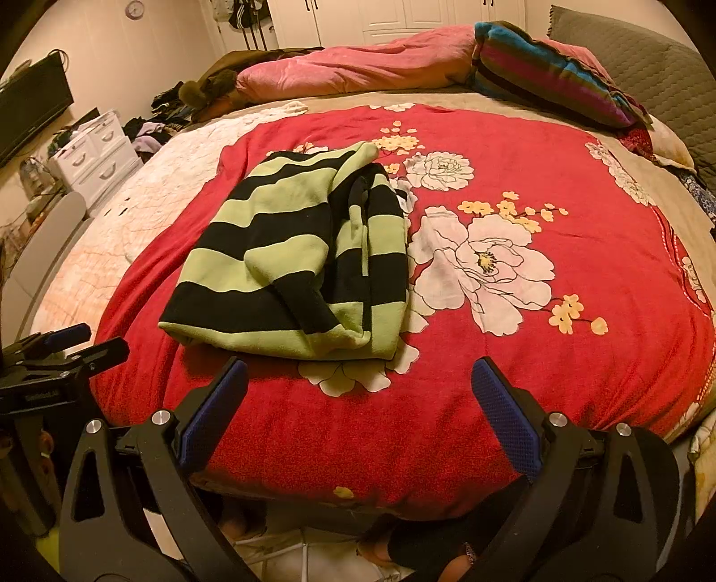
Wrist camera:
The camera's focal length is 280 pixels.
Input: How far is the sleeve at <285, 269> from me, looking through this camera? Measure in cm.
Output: 18.1 cm
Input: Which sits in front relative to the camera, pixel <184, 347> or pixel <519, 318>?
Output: Pixel <519, 318>
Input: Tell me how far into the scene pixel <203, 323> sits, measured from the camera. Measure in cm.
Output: 19.2 cm
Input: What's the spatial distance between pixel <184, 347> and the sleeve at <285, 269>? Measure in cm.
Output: 15.3 cm
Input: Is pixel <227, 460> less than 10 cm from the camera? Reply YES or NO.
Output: NO
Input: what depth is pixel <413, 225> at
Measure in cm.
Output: 28.0 cm
